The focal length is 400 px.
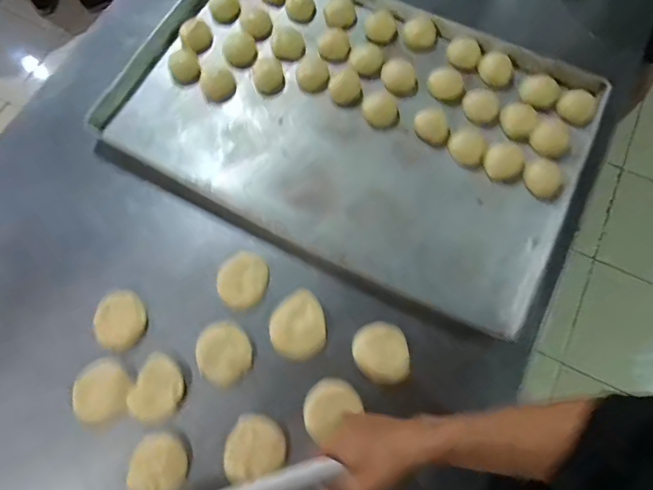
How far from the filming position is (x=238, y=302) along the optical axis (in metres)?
0.555

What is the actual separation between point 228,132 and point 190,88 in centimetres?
11.6

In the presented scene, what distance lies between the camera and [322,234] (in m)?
0.575

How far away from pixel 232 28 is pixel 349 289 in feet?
1.624

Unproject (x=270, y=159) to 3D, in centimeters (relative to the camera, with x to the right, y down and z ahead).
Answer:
(-8.7, -13.3, 61.9)

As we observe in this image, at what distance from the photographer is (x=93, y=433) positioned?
1.822ft

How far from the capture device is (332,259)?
56.0 cm

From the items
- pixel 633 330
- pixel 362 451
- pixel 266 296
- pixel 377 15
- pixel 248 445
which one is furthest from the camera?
pixel 633 330

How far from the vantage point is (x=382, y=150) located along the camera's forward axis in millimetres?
627

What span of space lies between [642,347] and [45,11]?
9.191ft

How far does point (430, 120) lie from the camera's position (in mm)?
606

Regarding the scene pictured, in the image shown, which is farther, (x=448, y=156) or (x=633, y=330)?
(x=633, y=330)

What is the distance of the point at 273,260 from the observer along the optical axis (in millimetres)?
565

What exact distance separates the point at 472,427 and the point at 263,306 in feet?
0.989

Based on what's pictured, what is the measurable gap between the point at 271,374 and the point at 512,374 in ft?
1.003

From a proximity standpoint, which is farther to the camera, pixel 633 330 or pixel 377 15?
pixel 633 330

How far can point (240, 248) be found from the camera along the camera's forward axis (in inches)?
22.69

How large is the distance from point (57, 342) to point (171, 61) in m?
0.472

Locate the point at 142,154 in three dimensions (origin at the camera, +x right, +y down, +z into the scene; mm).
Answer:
(-284, -139, 609)

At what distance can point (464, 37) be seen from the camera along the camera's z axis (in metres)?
0.653

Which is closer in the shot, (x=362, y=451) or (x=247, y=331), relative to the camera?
(x=362, y=451)

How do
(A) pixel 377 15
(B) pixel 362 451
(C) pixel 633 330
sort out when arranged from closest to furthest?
1. (B) pixel 362 451
2. (A) pixel 377 15
3. (C) pixel 633 330

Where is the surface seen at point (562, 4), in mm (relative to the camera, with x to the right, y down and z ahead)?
(428, -437, 719)
